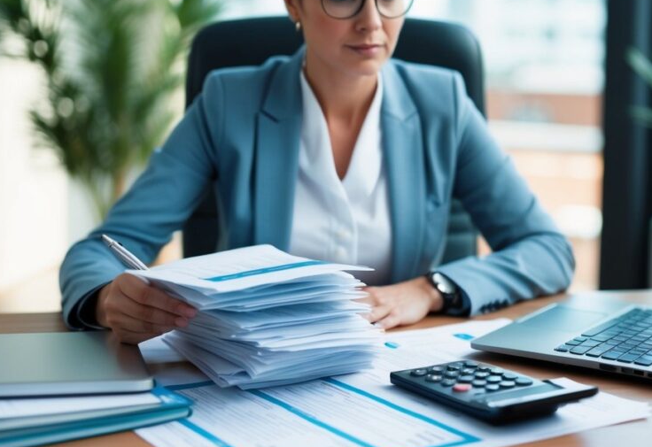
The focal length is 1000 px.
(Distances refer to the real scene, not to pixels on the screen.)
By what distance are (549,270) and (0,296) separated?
3149 mm

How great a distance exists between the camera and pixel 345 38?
1607 millimetres

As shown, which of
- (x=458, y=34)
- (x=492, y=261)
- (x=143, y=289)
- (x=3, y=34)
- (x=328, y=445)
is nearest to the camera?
(x=328, y=445)

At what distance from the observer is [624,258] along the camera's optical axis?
11.9 ft

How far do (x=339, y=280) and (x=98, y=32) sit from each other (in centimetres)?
322

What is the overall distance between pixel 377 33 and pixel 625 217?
2.29m

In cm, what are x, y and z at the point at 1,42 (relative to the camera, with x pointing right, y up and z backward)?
(-125, 70, -389)

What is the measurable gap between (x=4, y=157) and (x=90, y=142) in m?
0.41

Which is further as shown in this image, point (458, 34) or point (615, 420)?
point (458, 34)

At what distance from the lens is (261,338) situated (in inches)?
39.1

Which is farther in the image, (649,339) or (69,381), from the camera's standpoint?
(649,339)

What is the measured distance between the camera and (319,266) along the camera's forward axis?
1.04 meters

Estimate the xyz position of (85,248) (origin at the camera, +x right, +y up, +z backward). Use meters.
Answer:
(-0.34, -0.03, -1.43)

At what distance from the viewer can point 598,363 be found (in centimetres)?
108

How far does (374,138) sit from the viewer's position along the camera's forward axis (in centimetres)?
171

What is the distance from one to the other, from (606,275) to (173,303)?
289cm

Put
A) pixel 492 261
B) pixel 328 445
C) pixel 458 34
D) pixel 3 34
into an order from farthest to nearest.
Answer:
1. pixel 3 34
2. pixel 458 34
3. pixel 492 261
4. pixel 328 445

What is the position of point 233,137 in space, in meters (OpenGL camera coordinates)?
(-0.15, 0.14, -1.64)

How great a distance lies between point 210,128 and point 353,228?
0.94ft

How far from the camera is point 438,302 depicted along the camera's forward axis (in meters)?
1.38

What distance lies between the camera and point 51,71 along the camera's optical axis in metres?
3.96

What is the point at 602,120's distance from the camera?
3.66 m

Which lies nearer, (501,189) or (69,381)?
(69,381)
